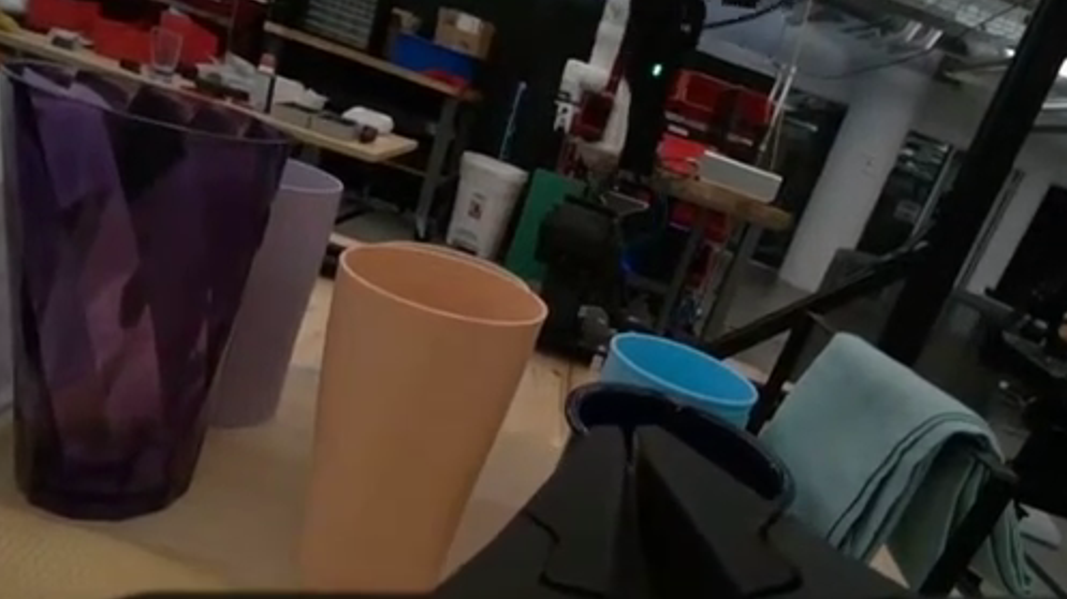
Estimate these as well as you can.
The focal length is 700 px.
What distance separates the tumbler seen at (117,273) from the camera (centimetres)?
24.3
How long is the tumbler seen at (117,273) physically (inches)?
6.7
